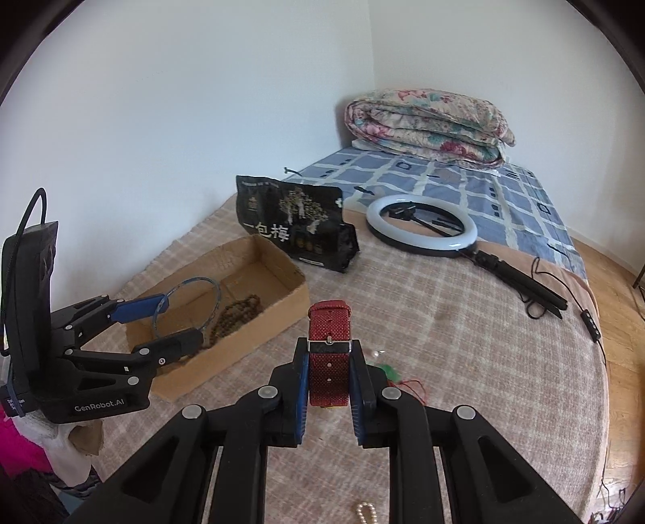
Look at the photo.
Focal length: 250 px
Prompt: Pixel (418, 320) to pixel (390, 161), how far? [cm]
Response: about 78.5 centimetres

Prompt: Which sits in front relative to the camera, pixel (418, 320) or pixel (253, 254)?
Response: pixel (418, 320)

Prompt: Is pixel (288, 138) less than 110 centimetres from the camera? Answer yes or no.
Response: yes

Prompt: checking depth order, pixel (404, 341) or pixel (343, 331) nearer the camera?
Response: pixel (343, 331)

Prompt: What is the depth value of pixel (440, 270)? [cm]
Response: about 40.4 centimetres

Prompt: Measure the straight-line distance from pixel (404, 341) to pixel (288, 138). [cm]
Response: about 78.8 centimetres

